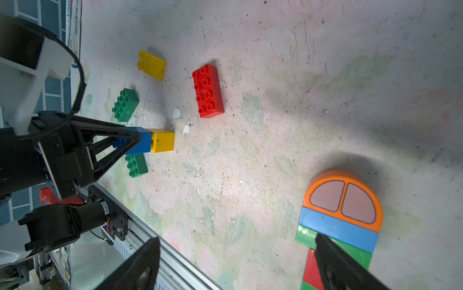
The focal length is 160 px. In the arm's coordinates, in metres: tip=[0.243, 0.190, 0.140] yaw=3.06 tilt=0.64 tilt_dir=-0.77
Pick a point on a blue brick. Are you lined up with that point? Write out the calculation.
Blue brick: pixel (343, 231)
Going straight down, the gripper lands at: (285, 185)
Offset right in the image ≈ 0.061 m
Offset up in the image ≈ -0.024 m
Image right, in the arm's axes = (cos(yaw), sin(yaw)) = (cos(3.06), sin(3.06)) = (-0.997, 0.082)
Image up, in the arm's axes = (-sin(yaw), cos(yaw)) = (-0.082, -0.997)
Move = offset right × image right + offset up × image up = 0.061 × (-0.997, 0.082) + (-0.024) × (-0.082, -0.997) = (-0.059, 0.029) m
New position = tip + move = (0.243, 0.190) + (-0.059, 0.029) = (0.184, 0.219) m
Length of the move = √((-0.059)² + 0.029²) = 0.066 m
Lined up (within 0.02 m)? 0.066 ≥ 0.02, so no
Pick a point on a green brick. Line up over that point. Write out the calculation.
Green brick: pixel (127, 102)
Going straight down, the gripper lands at: (285, 185)
Offset right in the image ≈ -0.317 m
Offset up in the image ≈ 0.123 m
Image right, in the arm's axes = (cos(yaw), sin(yaw)) = (cos(3.06), sin(3.06)) = (-0.997, 0.082)
Image up, in the arm's axes = (-sin(yaw), cos(yaw)) = (-0.082, -0.997)
Move = offset right × image right + offset up × image up = -0.317 × (-0.997, 0.082) + 0.123 × (-0.082, -0.997) = (0.306, -0.149) m
New position = tip + move = (0.243, 0.190) + (0.306, -0.149) = (0.549, 0.041) m
Length of the move = √(0.306² + (-0.149)²) = 0.340 m
Lined up to begin with (within 0.02 m)? 0.340 ≥ 0.02, so no
